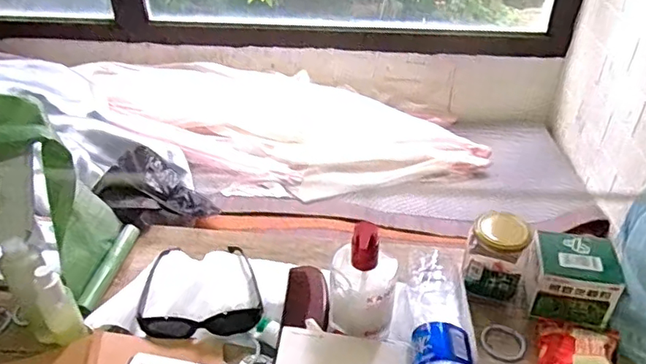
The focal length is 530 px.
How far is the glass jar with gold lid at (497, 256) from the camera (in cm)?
64.9
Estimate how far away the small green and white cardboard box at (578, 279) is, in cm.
63.3
